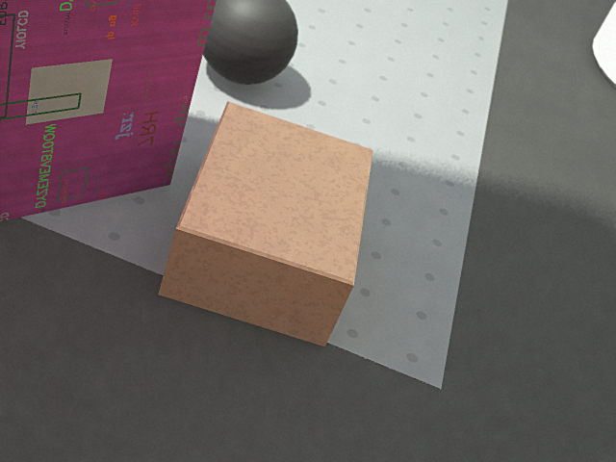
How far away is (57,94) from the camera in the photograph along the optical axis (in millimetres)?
240

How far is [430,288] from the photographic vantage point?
29.8 centimetres

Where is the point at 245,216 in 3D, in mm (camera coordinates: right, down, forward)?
(-18, -4, 252)

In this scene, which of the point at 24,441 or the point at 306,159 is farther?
the point at 306,159

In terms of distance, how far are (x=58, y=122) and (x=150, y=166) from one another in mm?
42

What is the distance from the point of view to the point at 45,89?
237 millimetres

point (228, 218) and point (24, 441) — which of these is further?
point (228, 218)

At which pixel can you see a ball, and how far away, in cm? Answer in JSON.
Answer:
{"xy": [251, 39], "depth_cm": 32.9}

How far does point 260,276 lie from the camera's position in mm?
248

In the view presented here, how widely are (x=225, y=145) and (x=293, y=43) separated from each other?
8.4 cm

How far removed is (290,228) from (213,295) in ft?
0.10

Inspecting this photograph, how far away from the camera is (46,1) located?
0.22 meters

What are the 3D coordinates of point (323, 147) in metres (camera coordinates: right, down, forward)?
(0.005, -0.028, 0.289)

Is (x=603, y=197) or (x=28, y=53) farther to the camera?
(x=603, y=197)

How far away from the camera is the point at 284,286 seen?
0.816ft

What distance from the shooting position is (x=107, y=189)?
10.97 inches

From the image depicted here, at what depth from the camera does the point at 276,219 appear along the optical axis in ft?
0.84

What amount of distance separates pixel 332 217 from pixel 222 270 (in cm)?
3.8
